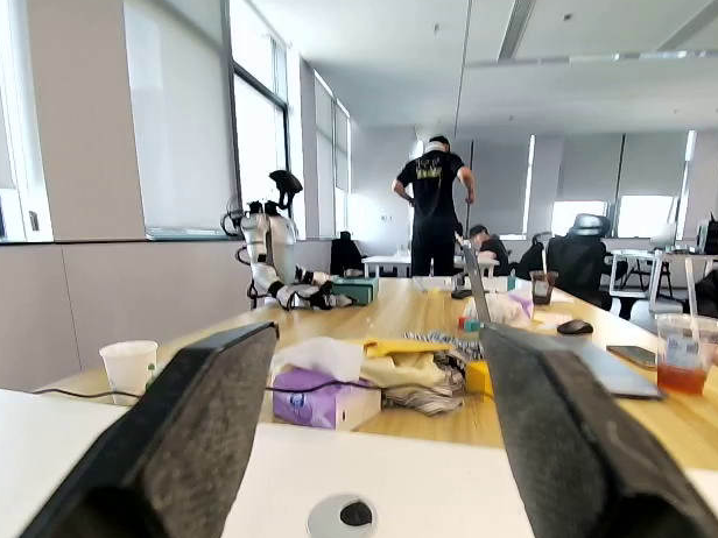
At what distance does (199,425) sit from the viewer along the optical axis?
6.1cm

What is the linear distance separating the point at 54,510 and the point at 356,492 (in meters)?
0.318

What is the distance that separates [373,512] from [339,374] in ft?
0.627

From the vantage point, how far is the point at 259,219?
117.7 cm

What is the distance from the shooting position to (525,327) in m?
0.895

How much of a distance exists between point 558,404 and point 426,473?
32.4 cm

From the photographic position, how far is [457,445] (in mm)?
369

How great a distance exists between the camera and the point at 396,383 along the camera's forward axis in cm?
48.8

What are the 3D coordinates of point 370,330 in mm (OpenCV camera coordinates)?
(29, 157, 886)

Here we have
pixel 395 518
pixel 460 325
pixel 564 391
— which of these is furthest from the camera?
pixel 460 325

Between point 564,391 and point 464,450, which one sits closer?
point 564,391

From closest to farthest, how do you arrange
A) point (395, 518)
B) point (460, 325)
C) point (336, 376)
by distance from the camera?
point (395, 518)
point (336, 376)
point (460, 325)

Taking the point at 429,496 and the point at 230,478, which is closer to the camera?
the point at 230,478

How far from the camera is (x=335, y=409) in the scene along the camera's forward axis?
42.7cm

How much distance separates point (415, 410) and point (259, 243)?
2.782 feet

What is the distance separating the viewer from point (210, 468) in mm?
63

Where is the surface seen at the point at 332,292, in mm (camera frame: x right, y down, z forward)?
(-87, 82, 1181)

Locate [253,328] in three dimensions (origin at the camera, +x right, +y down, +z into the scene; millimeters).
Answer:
(-26, 15, 85)

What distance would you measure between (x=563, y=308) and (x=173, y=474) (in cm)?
126.6

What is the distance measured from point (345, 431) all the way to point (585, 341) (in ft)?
2.046

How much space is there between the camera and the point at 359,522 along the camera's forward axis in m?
0.274

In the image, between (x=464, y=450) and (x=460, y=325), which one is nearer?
(x=464, y=450)

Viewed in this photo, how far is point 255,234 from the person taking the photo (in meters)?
1.172
